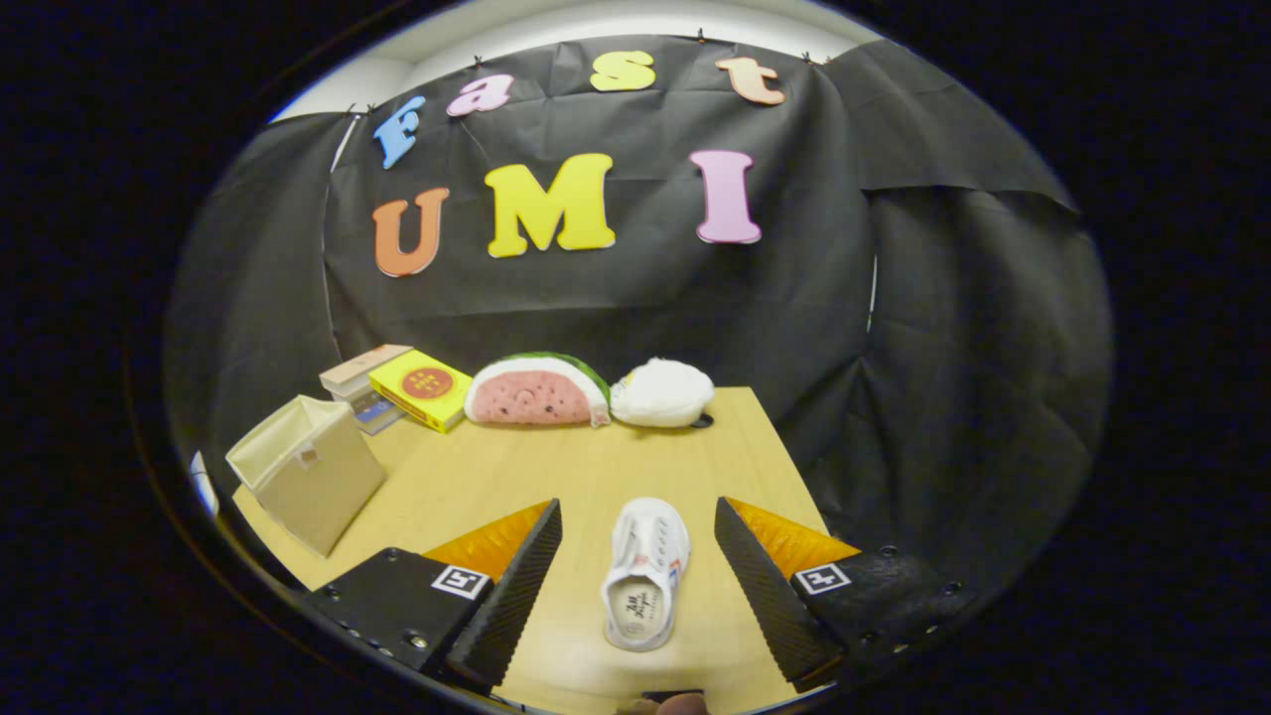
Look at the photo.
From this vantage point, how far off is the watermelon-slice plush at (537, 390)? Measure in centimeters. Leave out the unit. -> 57.4
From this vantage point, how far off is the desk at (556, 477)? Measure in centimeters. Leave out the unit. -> 45.8
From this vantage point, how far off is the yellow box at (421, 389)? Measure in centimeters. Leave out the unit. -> 58.3
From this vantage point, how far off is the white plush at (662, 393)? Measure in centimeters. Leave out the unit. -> 56.3
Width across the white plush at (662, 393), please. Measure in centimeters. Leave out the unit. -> 19.3
